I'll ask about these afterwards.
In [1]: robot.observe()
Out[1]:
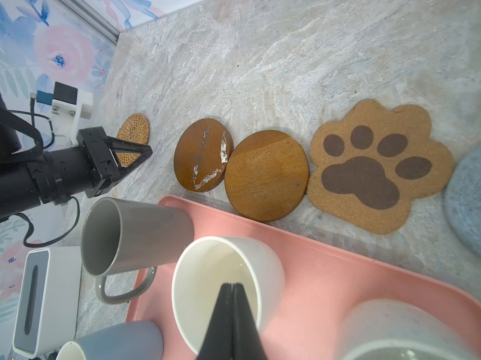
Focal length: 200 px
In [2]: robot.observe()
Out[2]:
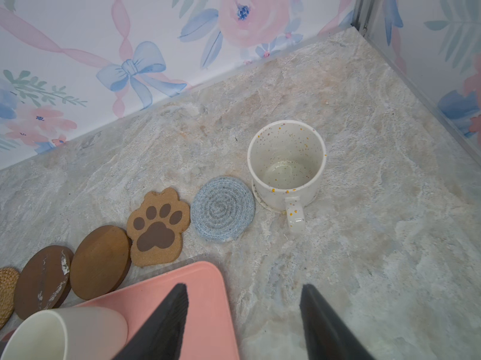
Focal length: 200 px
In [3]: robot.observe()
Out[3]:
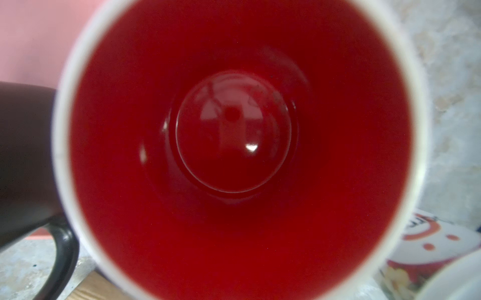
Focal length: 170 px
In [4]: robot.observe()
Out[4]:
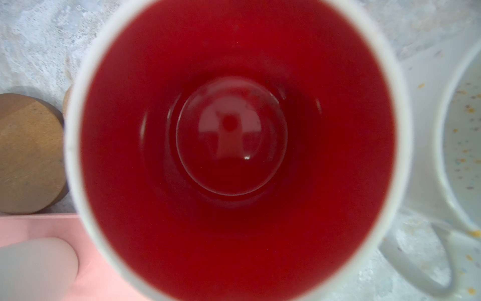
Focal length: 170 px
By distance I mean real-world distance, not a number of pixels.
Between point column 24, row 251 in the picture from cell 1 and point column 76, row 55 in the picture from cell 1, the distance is 51.1 centimetres.
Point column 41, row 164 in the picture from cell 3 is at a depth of 8.0 centimetres.
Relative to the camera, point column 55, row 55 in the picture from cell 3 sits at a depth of 11.1 centimetres.
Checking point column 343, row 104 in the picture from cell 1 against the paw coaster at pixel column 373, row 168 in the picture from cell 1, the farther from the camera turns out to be point column 343, row 104 in the picture from cell 1.
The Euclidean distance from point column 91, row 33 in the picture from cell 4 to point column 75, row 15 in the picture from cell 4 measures 2.2 centimetres.
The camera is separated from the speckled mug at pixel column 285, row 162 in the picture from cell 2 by 32.0 centimetres.
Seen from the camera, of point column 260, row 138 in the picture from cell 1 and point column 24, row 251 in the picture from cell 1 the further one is point column 24, row 251 in the picture from cell 1.
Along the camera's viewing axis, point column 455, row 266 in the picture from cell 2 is 23.7 centimetres out.
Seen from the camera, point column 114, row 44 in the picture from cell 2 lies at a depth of 38.7 centimetres.
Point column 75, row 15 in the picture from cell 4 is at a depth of 16.2 centimetres.
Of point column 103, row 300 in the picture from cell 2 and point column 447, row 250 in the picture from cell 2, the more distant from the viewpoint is point column 103, row 300 in the picture from cell 2.
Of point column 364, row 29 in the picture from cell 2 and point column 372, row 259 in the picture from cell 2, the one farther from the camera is point column 364, row 29 in the picture from cell 2.
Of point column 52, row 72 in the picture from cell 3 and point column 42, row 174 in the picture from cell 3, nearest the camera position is point column 42, row 174 in the picture from cell 3.
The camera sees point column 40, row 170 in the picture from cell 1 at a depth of 22.1 centimetres.
